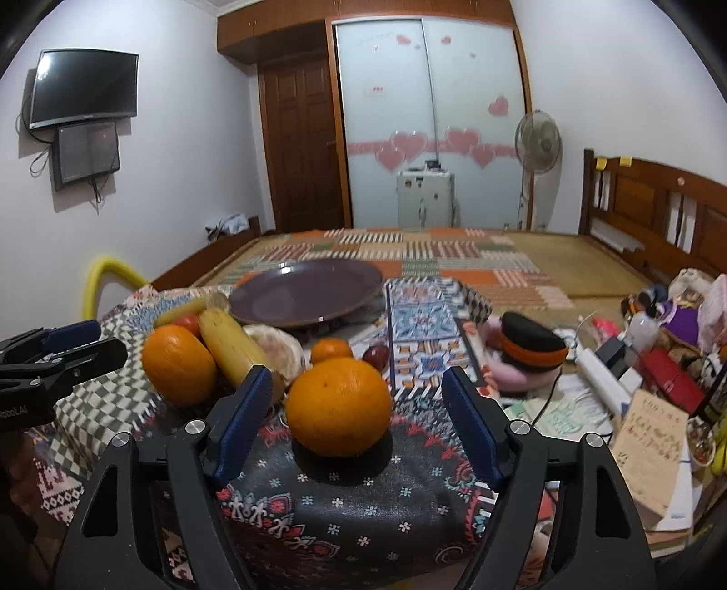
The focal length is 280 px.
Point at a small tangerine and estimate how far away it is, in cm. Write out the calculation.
Pixel: (331, 350)
Edges: (310, 354), (348, 345)
Apparent size = sqrt((348 - 310)**2 + (354 - 345)**2) = 39 px
Physical size ~ 3.1 cm
Distance from the camera = focal length * physical size / apparent size = 280 * 3.1 / 39 = 22.3 cm
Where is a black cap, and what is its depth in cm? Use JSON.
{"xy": [530, 356], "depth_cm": 35.8}
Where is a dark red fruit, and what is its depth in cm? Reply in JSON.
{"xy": [377, 354], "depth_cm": 22.5}
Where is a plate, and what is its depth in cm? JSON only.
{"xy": [305, 292], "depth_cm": 35.9}
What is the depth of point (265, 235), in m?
2.96
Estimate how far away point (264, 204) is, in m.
2.85
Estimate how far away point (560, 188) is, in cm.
141.4
